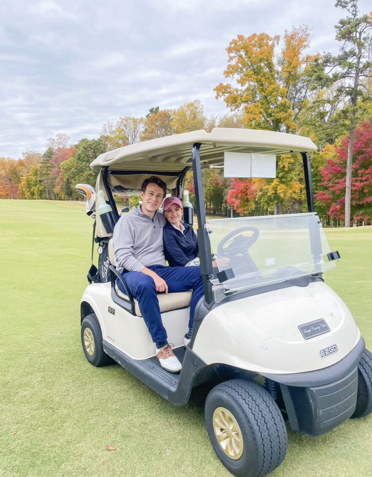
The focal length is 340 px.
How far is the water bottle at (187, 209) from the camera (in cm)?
380.9
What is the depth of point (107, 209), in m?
3.06
